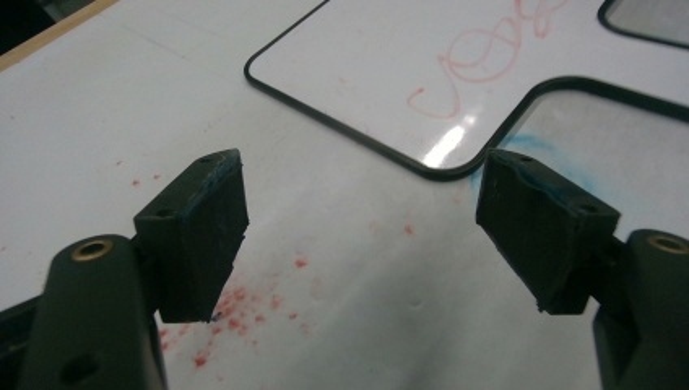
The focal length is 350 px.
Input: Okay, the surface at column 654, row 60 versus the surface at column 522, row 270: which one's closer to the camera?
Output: The surface at column 522, row 270.
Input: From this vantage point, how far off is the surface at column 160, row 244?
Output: Approx. 7.3 cm.
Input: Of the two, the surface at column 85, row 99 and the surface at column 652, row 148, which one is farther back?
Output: The surface at column 85, row 99.
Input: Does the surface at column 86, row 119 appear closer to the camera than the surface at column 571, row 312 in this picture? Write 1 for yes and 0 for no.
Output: 0
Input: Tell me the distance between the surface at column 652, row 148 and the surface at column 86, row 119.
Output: Approx. 30.9 cm.
